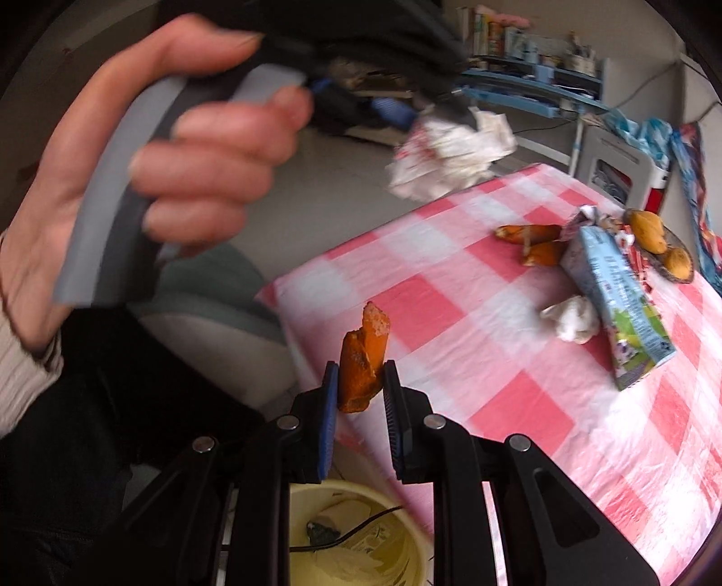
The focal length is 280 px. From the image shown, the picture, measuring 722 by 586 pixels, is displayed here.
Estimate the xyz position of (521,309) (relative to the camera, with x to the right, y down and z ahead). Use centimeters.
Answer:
(12.6, 0.5, 19.2)

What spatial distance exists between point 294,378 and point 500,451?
1.782 feet

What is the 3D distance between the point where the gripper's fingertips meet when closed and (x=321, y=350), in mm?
64

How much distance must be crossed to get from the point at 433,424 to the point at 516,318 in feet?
0.49

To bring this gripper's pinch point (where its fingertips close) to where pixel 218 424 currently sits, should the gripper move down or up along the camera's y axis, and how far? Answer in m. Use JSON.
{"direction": "down", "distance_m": 0.114}

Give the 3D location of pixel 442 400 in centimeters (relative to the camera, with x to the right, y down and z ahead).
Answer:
(4.9, 5.9, 15.4)

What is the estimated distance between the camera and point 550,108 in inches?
22.22

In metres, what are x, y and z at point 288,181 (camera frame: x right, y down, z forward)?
(-0.439, -0.738, 1.530)

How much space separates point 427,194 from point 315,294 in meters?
0.12

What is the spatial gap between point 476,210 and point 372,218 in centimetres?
85.3

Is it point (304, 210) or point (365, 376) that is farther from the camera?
point (304, 210)

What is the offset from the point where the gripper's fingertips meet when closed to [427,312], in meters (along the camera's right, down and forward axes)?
(0.048, -0.030, 0.071)

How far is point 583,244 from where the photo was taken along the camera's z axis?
15.7cm

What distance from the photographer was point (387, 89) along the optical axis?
136.7 centimetres

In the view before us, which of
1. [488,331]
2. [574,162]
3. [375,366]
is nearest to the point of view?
[375,366]

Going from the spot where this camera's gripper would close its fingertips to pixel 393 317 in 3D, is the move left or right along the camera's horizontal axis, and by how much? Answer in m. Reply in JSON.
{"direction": "right", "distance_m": 0.022}

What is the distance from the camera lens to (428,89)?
0.352 ft

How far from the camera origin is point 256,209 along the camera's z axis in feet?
4.40

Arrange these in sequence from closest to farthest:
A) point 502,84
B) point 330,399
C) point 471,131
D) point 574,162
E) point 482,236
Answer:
point 330,399
point 471,131
point 482,236
point 502,84
point 574,162

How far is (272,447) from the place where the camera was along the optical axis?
6.5 centimetres

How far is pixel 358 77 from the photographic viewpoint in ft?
5.38

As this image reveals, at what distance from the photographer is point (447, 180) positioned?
158mm

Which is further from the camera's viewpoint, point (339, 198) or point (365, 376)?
point (339, 198)

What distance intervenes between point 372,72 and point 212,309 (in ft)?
6.83

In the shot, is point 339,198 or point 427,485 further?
point 339,198

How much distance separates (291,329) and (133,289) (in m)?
0.15

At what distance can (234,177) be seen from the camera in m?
0.07
